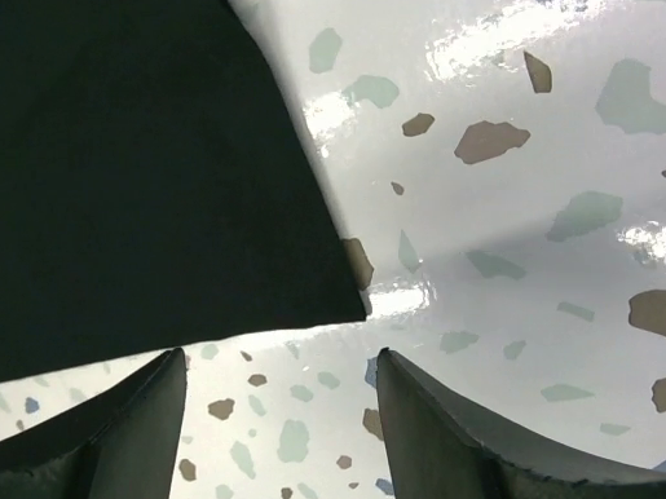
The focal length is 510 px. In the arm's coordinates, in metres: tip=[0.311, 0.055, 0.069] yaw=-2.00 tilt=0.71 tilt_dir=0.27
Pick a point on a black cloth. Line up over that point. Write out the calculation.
Black cloth: pixel (88, 186)
Spot straight below the gripper: (353, 303)
Error right in the image ≈ -0.134 m
Error up in the image ≈ 0.036 m
Image right, in the arm's axes = (cos(yaw), sin(yaw)) = (cos(-2.00), sin(-2.00)) = (-0.416, -0.909)
Image up, in the arm's axes = (-sin(yaw), cos(yaw)) = (0.909, -0.416)
Move = error right × image right + error up × image up = -0.134 × (-0.416, -0.909) + 0.036 × (0.909, -0.416) = (0.088, 0.107) m
Target = tip + move = (0.311, 0.055) + (0.088, 0.107) = (0.399, 0.162) m
Length of the move = √(0.088² + 0.107²) = 0.139 m
Already lined up (within 0.02 m)? 0.139 ≥ 0.02, so no
